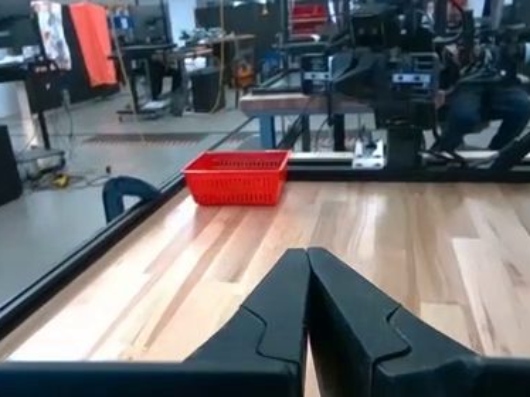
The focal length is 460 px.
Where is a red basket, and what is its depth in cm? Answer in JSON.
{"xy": [231, 177], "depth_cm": 66.3}
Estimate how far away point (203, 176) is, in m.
0.668
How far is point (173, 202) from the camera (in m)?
0.719
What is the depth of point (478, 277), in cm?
45.3
